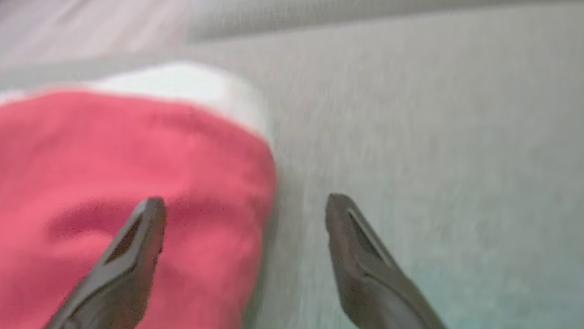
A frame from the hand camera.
[INFO] which nearer the surface at x=191, y=132 vs the surface at x=333, y=88: the surface at x=191, y=132
[INFO] depth of the surface at x=284, y=19: 435 millimeters
[INFO] the surface at x=493, y=67 camera depth: 214 millimeters
[INFO] Euclidean distance the surface at x=284, y=19 to the surface at x=333, y=88: 248 millimeters
[INFO] the surface at x=175, y=90/the surface at x=278, y=15 farther from lens: the surface at x=278, y=15
[INFO] range to the surface at x=567, y=327: 115 millimeters
